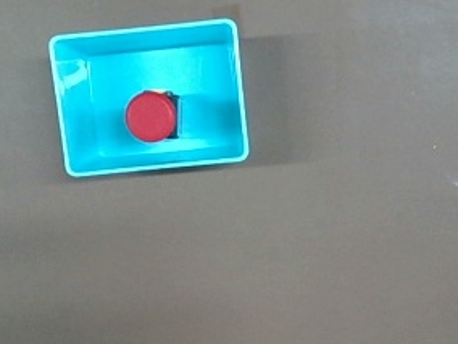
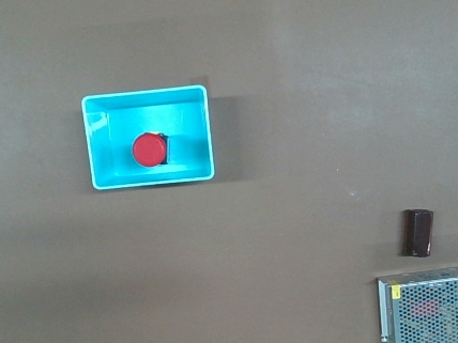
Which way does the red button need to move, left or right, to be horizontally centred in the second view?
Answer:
Right.
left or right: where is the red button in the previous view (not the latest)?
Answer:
Left.
